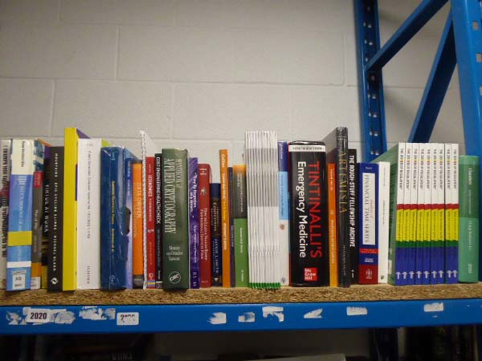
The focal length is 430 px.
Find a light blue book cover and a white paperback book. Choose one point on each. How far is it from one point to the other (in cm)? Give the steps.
Light blue book cover: pixel (21, 211), depth ≈ 78.4 cm
White paperback book: pixel (88, 214), depth ≈ 80.0 cm
Difference in the image plane ≈ 11.9 cm
Depth difference = 80.0 - 78.4 = 1.6 cm
Straight-line distance = √(difference in the image plane² + depth difference²) = √(11.9² + 1.6²) = 12.0 cm
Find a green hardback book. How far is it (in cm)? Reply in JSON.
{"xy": [175, 219], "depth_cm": 79.8}
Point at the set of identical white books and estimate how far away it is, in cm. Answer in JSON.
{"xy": [263, 208], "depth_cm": 80.8}
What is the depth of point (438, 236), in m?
0.83
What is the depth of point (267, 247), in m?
0.81
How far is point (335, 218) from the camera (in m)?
0.82
